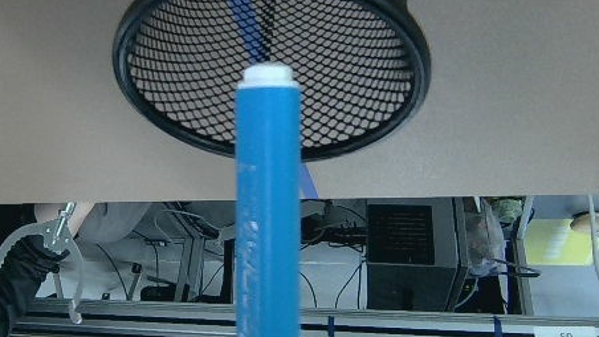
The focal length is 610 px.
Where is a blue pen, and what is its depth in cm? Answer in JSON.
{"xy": [265, 255], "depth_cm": 12.1}
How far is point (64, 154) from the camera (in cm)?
45.0
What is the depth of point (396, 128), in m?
0.19
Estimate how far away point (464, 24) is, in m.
0.29
